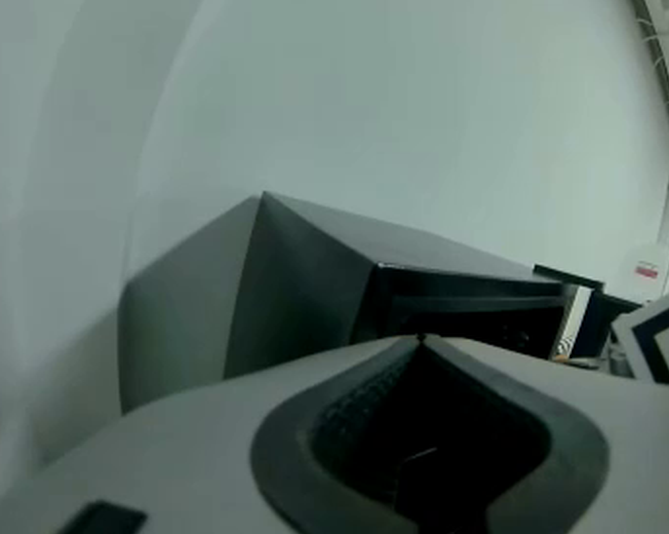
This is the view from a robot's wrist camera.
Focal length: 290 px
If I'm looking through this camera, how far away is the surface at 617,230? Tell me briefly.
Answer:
The distance between the lens and the surface at 617,230 is 48.7 in.
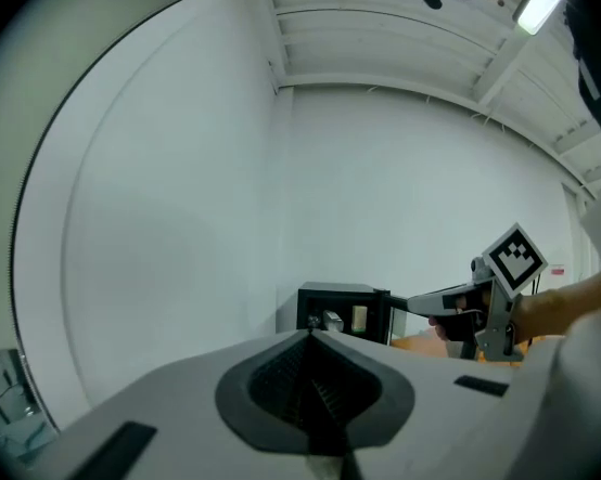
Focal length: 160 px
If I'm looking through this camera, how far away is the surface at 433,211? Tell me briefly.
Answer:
The distance between the lens and the surface at 433,211 is 37.3 in.
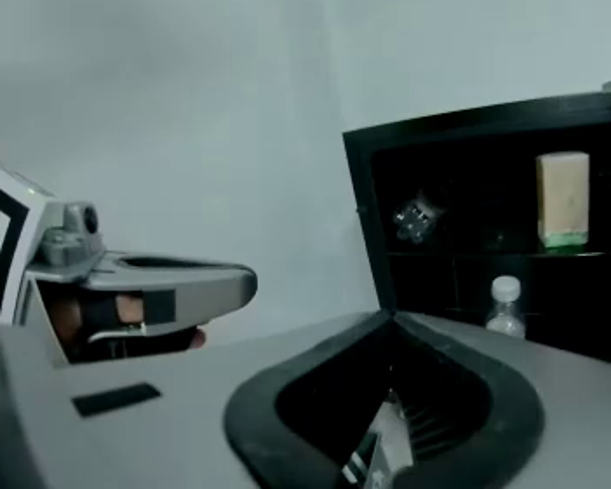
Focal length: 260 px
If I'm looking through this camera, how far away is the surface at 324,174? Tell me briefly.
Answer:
The distance between the lens and the surface at 324,174 is 29.0 in.
